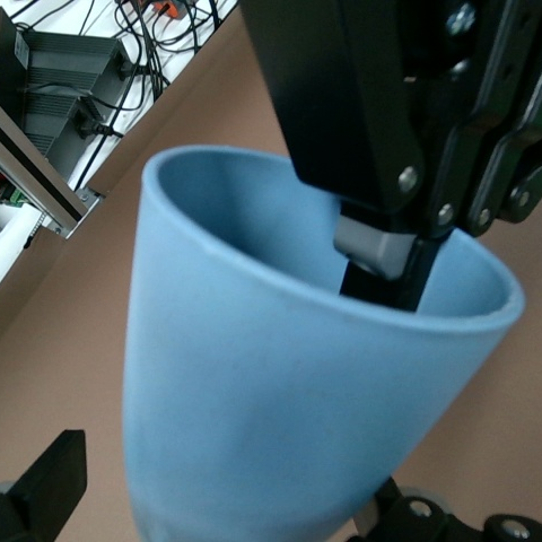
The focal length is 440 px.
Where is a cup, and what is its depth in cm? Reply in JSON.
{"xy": [279, 394], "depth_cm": 8.5}
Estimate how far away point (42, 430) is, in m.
0.486
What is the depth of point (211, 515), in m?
0.107
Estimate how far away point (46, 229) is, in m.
0.592
